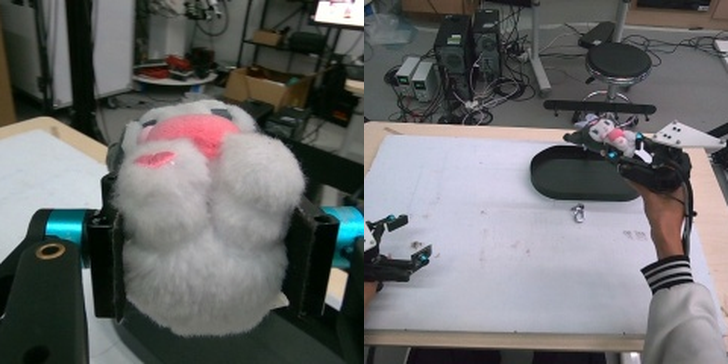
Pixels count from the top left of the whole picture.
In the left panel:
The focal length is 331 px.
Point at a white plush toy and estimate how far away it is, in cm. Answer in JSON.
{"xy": [205, 220], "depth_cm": 8.1}
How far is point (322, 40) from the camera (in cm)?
250.1
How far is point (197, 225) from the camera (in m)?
0.079
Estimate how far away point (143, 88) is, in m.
3.008
